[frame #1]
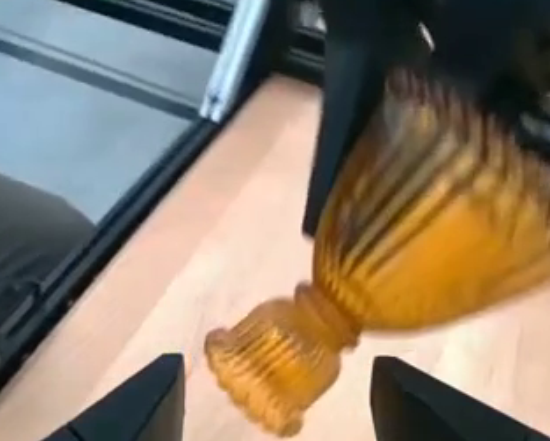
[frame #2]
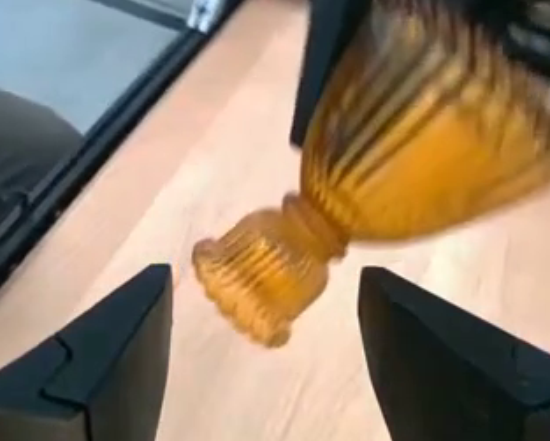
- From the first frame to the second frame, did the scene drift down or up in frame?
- Up.
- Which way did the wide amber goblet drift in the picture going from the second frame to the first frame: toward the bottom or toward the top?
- Toward the bottom.
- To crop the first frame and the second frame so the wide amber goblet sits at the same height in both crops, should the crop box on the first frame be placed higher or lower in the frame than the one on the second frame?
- Lower.
